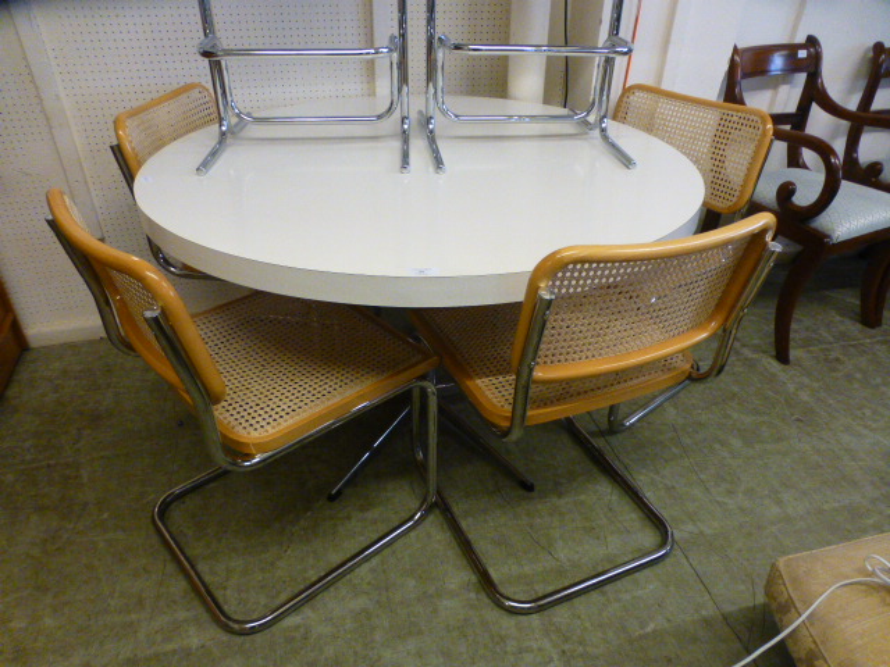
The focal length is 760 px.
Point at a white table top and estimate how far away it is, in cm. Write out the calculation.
Pixel: (406, 216)
Edges: (143, 220), (702, 195)
Size in pixels = sqrt((702 - 143)^2 + (220 - 195)^2) = 560 px
Actual size ≈ 103.9 cm
Distance = focal length * actual size / size in pixels = 760 * 103.9 / 560 = 141.0 cm
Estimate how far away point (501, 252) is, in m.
1.246
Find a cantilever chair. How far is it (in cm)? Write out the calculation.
Pixel: (256, 381)
Edges: (47, 198), (423, 514)
Size in pixels = sqrt((423 - 47)^2 + (514 - 198)^2) = 491 px
Actual size ≈ 93.4 cm
Distance = focal length * actual size / size in pixels = 760 * 93.4 / 491 = 144.6 cm
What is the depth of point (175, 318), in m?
1.092
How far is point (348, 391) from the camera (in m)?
1.450
